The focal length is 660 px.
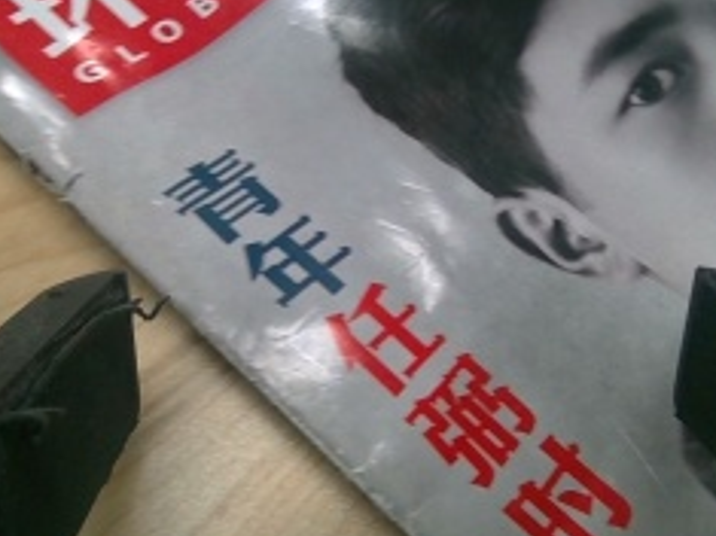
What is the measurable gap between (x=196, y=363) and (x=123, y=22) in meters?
0.081

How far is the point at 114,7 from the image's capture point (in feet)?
0.471

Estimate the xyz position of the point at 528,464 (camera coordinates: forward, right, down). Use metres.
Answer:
(0.107, 0.027, 0.032)

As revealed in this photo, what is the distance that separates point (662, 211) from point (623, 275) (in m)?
0.020

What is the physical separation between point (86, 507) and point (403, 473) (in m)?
0.048

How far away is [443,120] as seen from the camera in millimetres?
142

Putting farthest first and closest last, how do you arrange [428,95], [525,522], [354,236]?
[428,95] → [354,236] → [525,522]

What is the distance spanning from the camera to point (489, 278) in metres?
0.124

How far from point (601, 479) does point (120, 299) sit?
0.080m

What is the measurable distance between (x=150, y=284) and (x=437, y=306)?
0.167 ft

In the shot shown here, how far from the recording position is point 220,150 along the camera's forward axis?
131 mm

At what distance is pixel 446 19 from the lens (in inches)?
6.25

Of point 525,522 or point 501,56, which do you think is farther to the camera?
point 501,56

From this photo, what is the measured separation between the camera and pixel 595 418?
11.3 cm

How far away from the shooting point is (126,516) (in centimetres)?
9.7

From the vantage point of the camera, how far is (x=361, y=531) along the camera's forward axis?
0.100 metres

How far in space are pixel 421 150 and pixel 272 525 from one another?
7.8 cm

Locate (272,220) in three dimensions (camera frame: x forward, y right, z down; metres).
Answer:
(0.123, -0.016, -0.009)

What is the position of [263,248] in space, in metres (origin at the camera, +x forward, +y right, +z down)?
(0.119, -0.017, -0.004)

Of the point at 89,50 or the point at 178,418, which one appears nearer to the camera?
the point at 178,418

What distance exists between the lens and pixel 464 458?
105 mm

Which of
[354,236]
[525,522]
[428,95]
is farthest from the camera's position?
[428,95]

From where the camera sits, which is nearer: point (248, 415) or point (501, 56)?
point (248, 415)
